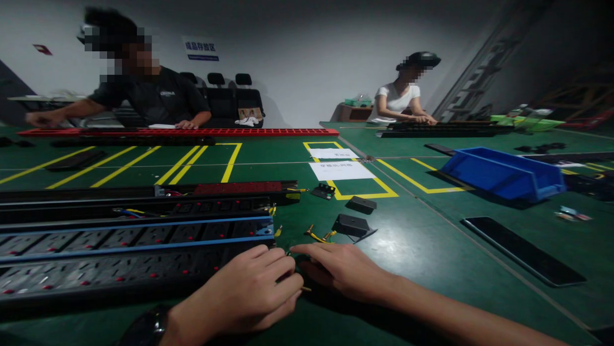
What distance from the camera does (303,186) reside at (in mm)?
487

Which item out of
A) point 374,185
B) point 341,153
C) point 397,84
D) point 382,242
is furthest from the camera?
point 397,84

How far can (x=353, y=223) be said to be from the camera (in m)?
0.356

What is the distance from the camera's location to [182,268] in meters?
0.208

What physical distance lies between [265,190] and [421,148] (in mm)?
916

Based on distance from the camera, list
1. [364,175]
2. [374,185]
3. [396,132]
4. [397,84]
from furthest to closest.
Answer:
[397,84], [396,132], [364,175], [374,185]

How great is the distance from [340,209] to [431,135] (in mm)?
1130

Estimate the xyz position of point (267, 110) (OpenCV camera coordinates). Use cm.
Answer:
(-67.5, -139.0, 256.6)

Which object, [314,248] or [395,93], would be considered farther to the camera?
[395,93]

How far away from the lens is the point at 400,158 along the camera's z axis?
0.773 m

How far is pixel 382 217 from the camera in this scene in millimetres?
407

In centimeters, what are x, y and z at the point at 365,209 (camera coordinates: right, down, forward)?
(14.7, 12.4, 41.3)

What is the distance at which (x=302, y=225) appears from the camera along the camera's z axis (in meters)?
0.350

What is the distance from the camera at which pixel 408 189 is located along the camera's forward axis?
53.2 cm

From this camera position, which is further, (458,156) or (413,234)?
(458,156)

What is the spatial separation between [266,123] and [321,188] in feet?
8.641

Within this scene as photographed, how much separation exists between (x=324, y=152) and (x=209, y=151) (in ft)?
1.747

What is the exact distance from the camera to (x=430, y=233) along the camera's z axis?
1.262 feet

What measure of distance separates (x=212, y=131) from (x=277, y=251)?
928 mm

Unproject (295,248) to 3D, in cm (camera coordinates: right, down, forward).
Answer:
(-2.1, 16.9, 25.8)

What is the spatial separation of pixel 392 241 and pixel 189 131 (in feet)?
3.547

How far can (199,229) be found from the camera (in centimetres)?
27.0

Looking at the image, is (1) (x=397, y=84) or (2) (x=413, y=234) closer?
(2) (x=413, y=234)
